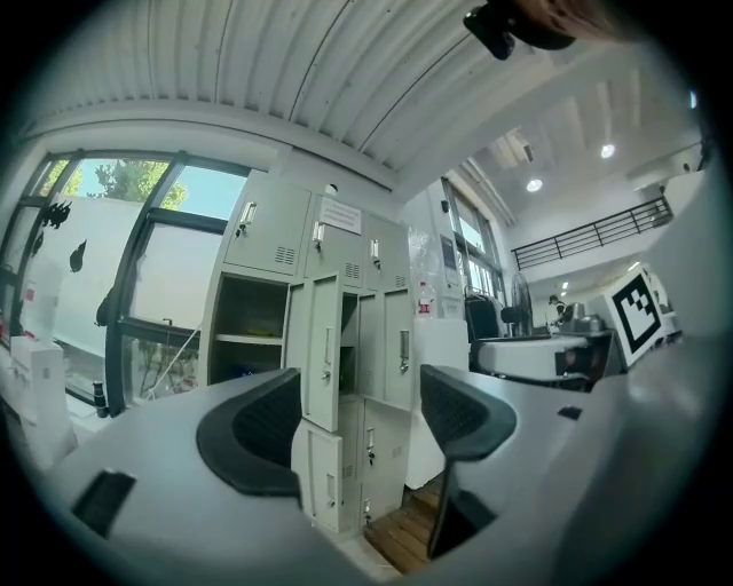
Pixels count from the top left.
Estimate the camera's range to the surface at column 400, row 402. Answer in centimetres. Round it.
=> Roughly 51 cm from the viewpoint.
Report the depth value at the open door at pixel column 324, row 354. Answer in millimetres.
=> That's 434 mm.
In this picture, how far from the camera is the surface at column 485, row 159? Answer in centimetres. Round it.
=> Roughly 333 cm from the viewpoint.
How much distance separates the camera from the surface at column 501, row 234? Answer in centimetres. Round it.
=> That's 486 cm.
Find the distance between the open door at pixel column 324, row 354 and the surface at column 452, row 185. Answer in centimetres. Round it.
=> Estimated: 517 cm.
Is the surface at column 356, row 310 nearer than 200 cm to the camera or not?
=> yes
